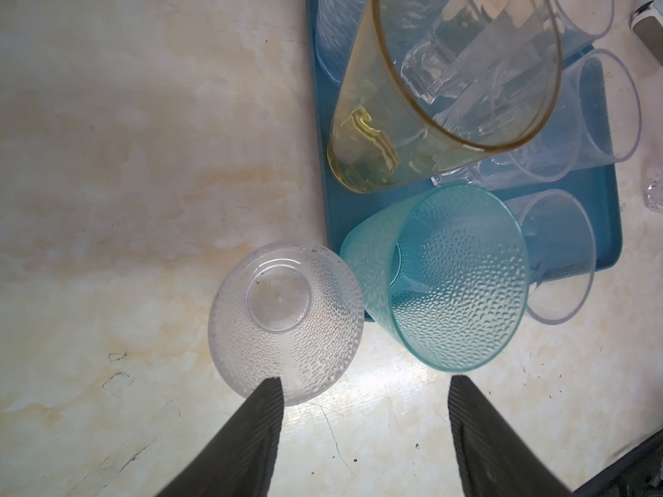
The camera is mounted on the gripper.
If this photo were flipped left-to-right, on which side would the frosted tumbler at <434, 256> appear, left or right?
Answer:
left
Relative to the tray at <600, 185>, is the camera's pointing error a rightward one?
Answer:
no
